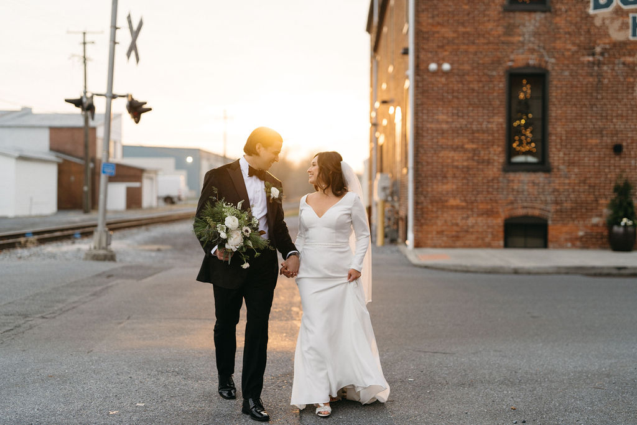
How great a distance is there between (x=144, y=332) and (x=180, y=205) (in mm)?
62037

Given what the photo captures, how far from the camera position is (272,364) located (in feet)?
18.0

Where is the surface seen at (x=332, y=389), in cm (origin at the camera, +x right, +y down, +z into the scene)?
(10, 121, 425)

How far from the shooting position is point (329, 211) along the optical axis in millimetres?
4410

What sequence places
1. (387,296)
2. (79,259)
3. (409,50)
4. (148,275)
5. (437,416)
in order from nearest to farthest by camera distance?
(437,416) < (387,296) < (148,275) < (79,259) < (409,50)

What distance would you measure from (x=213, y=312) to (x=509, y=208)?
10193 mm

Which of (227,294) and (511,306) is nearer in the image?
(227,294)

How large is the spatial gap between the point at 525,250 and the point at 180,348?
37.6 ft

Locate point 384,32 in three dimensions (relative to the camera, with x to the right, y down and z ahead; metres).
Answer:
(3.01, -8.18, 28.22)

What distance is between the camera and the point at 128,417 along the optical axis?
4.05 metres

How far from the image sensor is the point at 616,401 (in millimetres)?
4484

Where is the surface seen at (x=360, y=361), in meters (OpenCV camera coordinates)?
(0.29, 1.04, 4.34)

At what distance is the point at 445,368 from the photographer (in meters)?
5.41

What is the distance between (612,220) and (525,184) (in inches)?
87.4

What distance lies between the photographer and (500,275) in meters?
11.8

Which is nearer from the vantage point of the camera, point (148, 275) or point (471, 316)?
point (471, 316)

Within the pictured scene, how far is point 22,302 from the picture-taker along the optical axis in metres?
8.29

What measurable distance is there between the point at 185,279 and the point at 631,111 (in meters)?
11.9

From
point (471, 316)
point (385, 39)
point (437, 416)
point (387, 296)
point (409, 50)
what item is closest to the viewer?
point (437, 416)

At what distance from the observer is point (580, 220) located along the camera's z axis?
15734 mm

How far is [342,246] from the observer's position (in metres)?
4.45

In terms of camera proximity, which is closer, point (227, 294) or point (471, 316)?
point (227, 294)

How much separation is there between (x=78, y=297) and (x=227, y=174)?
543 cm
